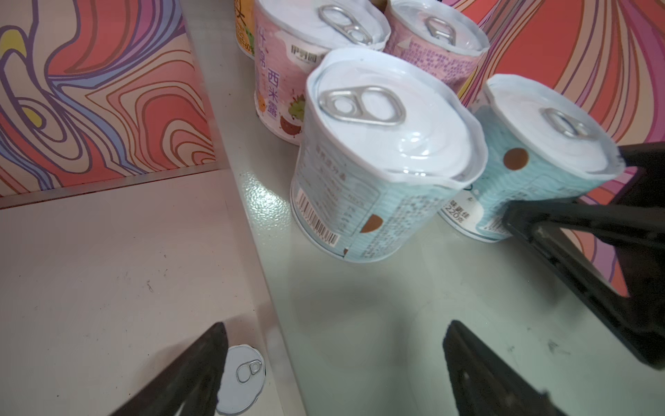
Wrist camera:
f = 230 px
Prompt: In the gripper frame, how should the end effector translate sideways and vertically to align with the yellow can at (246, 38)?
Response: 67 millimeters to the left, then 115 millimeters up

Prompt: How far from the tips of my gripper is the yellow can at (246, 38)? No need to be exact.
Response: approximately 205 millimeters

